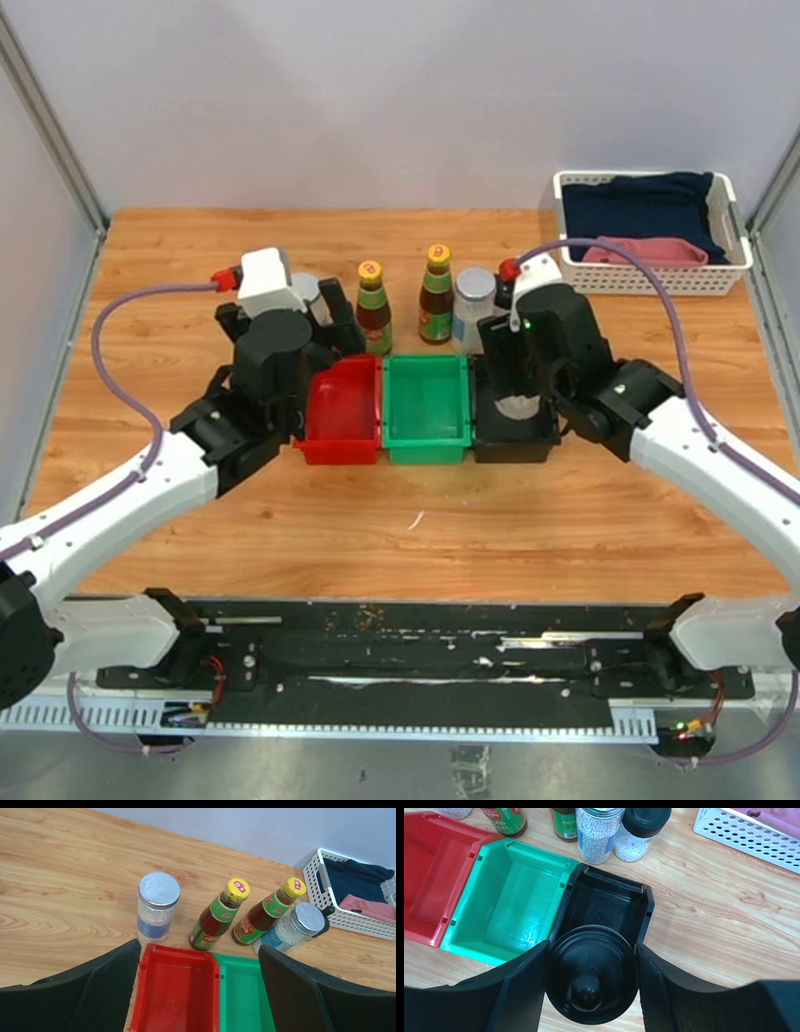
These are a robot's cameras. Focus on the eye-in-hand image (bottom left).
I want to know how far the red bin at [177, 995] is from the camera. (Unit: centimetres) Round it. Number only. 36
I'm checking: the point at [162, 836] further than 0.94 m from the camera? No.
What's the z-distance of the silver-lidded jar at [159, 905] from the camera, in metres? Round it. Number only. 0.27
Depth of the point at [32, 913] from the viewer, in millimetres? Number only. 356
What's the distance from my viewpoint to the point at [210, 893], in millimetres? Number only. 487
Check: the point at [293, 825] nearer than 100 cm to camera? Yes.
